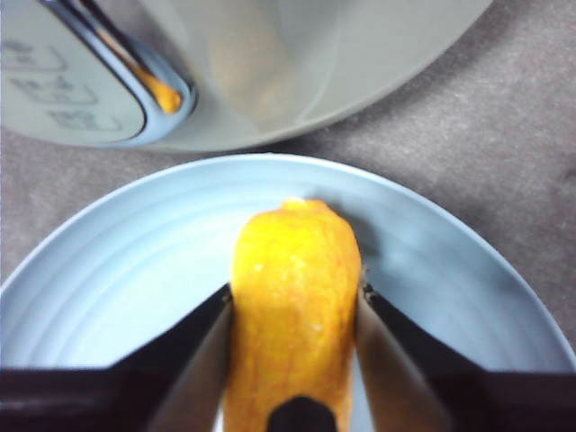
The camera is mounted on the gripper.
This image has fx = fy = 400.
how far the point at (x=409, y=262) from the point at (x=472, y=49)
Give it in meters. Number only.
0.090
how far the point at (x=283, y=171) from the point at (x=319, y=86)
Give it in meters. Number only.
0.036
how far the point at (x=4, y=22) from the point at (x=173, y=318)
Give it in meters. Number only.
0.106
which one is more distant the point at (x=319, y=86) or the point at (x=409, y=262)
point at (x=409, y=262)
